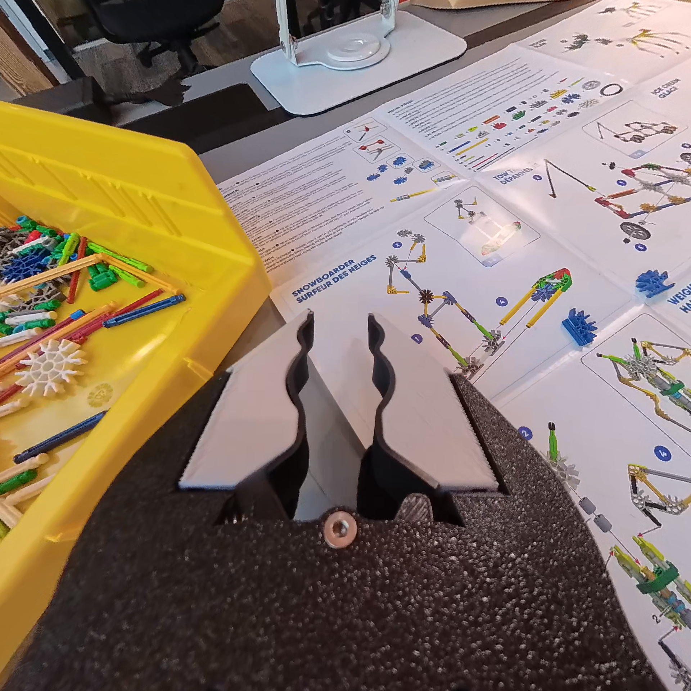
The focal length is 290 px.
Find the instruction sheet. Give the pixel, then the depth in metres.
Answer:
(430,209), 0.226 metres

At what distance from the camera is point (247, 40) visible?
211.6 cm

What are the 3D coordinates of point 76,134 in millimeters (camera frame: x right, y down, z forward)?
(-124, -97, 133)

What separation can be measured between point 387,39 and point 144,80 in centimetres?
258.3

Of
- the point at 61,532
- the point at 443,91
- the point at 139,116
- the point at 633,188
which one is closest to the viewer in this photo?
the point at 61,532

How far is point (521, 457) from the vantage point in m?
0.069

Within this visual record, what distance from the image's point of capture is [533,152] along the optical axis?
0.797 feet

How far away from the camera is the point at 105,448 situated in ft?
0.382

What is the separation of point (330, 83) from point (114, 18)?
1.724m

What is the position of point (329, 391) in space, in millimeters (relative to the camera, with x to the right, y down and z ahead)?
(-10, 27, 169)

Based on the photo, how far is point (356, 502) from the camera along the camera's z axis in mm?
143

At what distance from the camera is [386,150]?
0.867 feet

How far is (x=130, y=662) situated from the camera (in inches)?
1.50

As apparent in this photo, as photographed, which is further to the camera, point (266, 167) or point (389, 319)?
point (266, 167)

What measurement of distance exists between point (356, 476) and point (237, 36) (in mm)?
3232

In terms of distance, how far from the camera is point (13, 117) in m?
0.146

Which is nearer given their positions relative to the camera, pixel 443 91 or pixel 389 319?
pixel 389 319

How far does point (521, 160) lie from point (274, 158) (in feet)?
0.719
